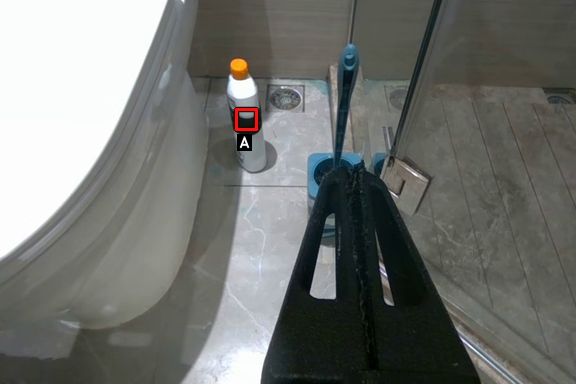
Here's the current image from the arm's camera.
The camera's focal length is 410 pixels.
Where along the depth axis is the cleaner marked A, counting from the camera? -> 79.9 centimetres
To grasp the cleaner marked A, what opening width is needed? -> 6.0 centimetres
